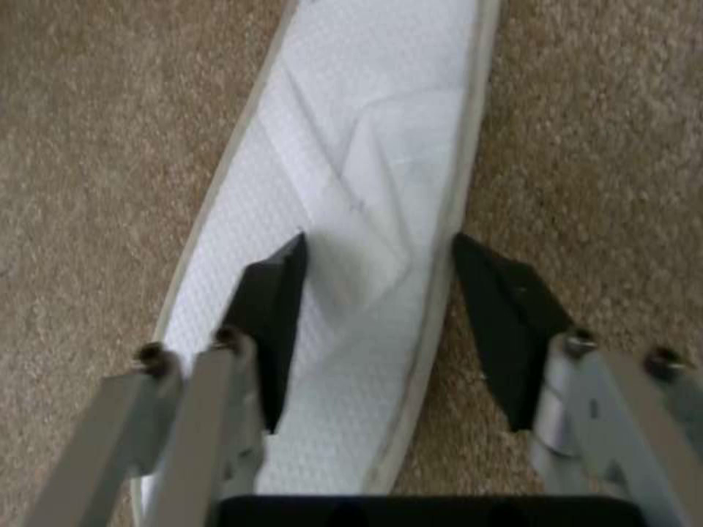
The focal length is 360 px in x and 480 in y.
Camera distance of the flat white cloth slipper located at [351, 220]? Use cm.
13.4 centimeters
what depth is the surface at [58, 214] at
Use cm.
19.1 centimeters
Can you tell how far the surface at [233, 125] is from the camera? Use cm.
16.7 centimeters
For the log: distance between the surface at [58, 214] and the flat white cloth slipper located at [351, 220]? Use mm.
170 millimeters
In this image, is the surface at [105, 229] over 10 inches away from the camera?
no
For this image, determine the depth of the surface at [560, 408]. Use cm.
7.6 centimeters
